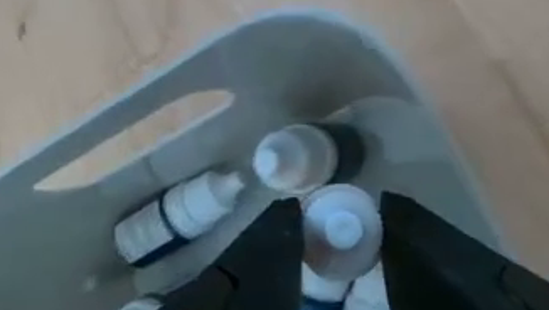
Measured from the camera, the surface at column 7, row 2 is 225 millimeters away.
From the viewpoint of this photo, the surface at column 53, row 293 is 162 millimeters away.
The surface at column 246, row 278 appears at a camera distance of 72 millimeters.
